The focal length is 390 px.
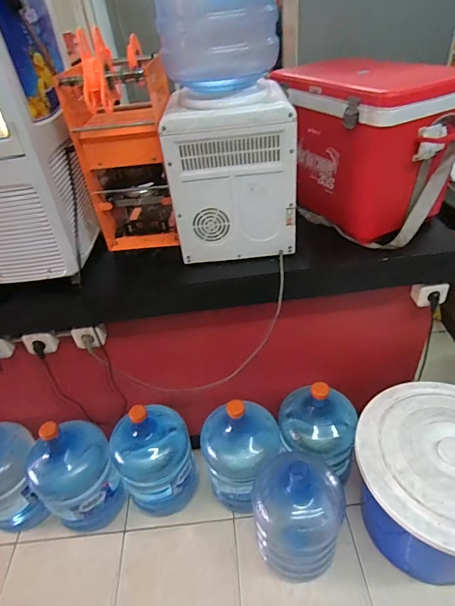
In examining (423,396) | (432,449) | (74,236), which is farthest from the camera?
(423,396)

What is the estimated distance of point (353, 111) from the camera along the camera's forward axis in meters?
0.93

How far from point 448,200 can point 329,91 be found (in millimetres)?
844

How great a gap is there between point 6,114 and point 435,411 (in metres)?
1.37

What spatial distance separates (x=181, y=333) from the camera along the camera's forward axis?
4.325 ft

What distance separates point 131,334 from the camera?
1.25 m

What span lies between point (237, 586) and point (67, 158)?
1.41 m

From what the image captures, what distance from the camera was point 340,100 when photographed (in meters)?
0.97

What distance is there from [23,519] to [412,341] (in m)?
1.60

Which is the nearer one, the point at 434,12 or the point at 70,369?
the point at 70,369

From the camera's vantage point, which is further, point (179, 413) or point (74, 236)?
point (179, 413)

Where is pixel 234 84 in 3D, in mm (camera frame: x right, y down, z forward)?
(16, -506, 901)

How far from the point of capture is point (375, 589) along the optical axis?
1.24m

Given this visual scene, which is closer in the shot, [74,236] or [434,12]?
[74,236]

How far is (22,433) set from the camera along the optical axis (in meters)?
1.35

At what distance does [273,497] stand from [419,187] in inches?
39.18

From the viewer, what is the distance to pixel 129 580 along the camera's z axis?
1.35 m

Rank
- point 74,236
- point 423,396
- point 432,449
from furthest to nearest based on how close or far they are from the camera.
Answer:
point 423,396 → point 432,449 → point 74,236

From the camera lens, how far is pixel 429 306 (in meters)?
1.19

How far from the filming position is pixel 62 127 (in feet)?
3.16

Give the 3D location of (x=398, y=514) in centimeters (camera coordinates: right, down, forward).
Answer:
(44.5, 54.9, 101.0)

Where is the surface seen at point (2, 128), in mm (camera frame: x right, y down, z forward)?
(-467, -362, 808)

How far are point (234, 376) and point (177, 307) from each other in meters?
0.33
